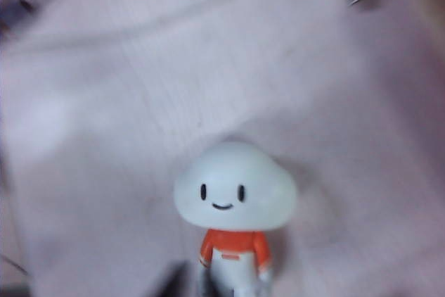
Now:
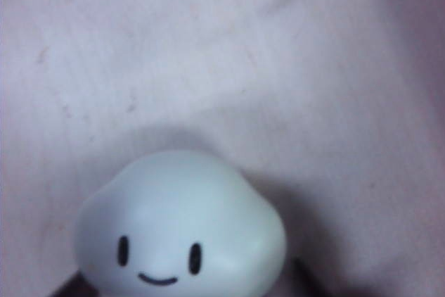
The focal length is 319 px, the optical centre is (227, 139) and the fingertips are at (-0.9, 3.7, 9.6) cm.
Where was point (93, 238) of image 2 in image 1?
[188, 188]
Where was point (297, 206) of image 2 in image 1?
[308, 176]
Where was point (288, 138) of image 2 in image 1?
[299, 134]
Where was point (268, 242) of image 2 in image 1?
[285, 189]
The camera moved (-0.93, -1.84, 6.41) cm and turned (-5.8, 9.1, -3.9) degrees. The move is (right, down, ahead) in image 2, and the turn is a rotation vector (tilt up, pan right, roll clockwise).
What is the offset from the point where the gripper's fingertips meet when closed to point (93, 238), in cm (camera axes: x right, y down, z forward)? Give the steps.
Same point in image 1: (188, 188)
Lens distortion: small
Without the rotation = (188, 188) rotated by (5.8, -9.1, 3.9) degrees = (134, 152)
Parallax in y = 152 - 238 = -86 px
Pixels from centre = 152 - 139 = 13 px
Depth = (focal length * move down - pixels from centre * move ahead) / parallax = (319 * (-1.84) - 13 * 6.41) / (-86) = (-586.96 - 83.33) / (-86) = -670.29 / (-86) = 7.8 cm
Right of the camera = (x - centre x) * depth / focal length = (93 - 227) * 7.8 / 319 = -3.3 cm
Down from the camera = (y - centre y) * depth / focal length = (238 - 139) * 7.8 / 319 = 2.4 cm
From the fingertips = (right, down, depth) - fingertips = (-3.3, 2.4, 7.8) - (-0.9, 3.7, 9.6) = (-2.4, -1.3, -1.8) cm
If I closed now, would that point be between the fingertips? no
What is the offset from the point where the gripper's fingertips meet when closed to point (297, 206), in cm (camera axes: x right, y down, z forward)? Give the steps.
Same point in image 1: (308, 176)
Lens distortion: small
Without the rotation = (308, 176) rotated by (5.8, -9.1, 3.9) degrees = (254, 147)
Parallax in y = 147 - 206 = -59 px
Pixels from centre = 147 - 139 = 8 px
Depth = (focal length * move down - pixels from centre * move ahead) / parallax = (319 * (-1.84) - 8 * 6.41) / (-59) = (-586.96 - 51.28) / (-59) = -638.24 / (-59) = 10.8 cm
Right of the camera = (x - centre x) * depth / focal length = (297 - 227) * 10.8 / 319 = 2.4 cm
Down from the camera = (y - centre y) * depth / focal length = (206 - 139) * 10.8 / 319 = 2.3 cm
From the fingertips = (right, down, depth) - fingertips = (2.4, 2.3, 10.8) - (-0.9, 3.7, 9.6) = (3.3, -1.4, 1.2) cm
If I closed now, would that point be between the fingertips? no
